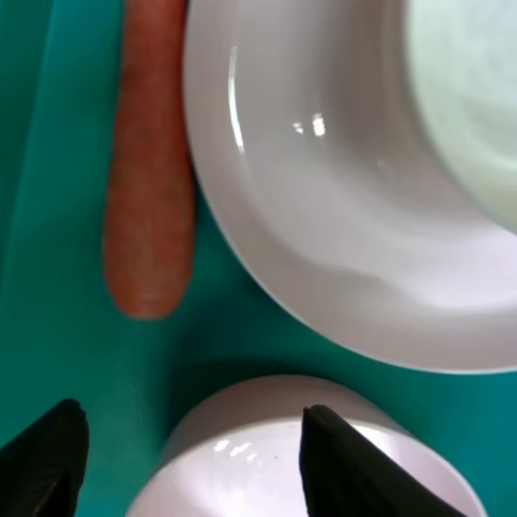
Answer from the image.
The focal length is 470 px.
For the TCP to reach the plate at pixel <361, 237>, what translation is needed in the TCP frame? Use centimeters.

5.8 to the right, 0.8 up and 7.7 forward

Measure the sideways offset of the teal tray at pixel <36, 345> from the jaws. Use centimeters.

6.1 to the left

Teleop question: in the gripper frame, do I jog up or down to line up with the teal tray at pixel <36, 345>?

down

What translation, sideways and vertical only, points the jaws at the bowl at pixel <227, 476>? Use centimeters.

1.4 to the right and 9.0 down

